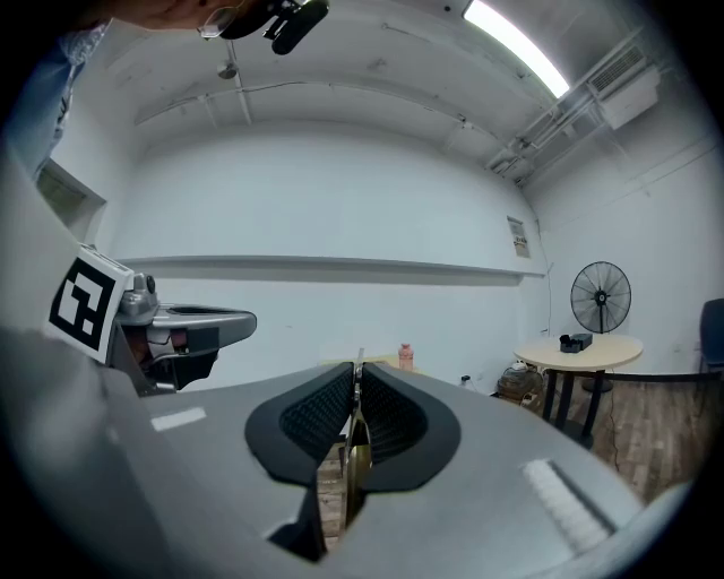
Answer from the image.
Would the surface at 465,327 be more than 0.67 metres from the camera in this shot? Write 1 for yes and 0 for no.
1
